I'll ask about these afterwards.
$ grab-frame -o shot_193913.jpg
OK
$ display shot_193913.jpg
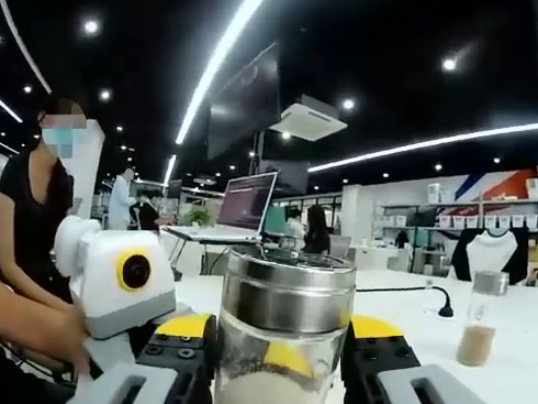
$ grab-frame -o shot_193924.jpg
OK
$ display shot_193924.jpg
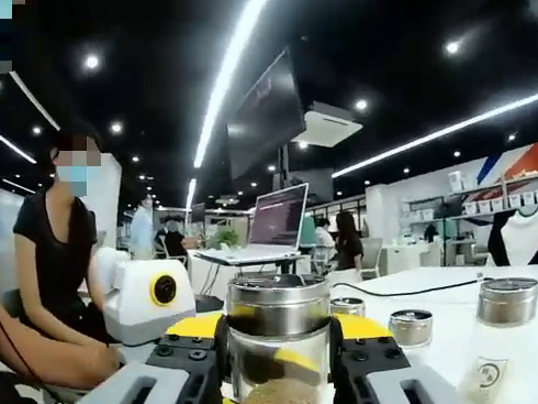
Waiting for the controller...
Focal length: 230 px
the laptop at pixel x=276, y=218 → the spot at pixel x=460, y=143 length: 5.22 metres
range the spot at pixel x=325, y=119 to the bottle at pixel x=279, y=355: 3.24 metres
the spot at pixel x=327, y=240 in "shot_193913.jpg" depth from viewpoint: 2.40 metres
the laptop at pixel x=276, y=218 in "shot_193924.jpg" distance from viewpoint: 0.90 metres
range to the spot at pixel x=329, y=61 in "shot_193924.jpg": 2.35 metres
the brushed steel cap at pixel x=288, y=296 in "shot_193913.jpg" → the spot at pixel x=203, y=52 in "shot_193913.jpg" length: 3.13 metres
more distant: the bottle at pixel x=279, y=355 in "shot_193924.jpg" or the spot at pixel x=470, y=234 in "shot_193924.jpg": The spot at pixel x=470, y=234 in "shot_193924.jpg"
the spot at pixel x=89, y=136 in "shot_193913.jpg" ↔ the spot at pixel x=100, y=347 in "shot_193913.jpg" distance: 5.31 metres
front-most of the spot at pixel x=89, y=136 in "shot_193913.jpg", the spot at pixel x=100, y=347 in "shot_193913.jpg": The spot at pixel x=100, y=347 in "shot_193913.jpg"
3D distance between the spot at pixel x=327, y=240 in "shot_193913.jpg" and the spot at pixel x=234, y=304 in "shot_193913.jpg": 2.43 metres
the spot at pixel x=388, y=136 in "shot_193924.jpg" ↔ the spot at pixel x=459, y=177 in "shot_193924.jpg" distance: 1.94 metres
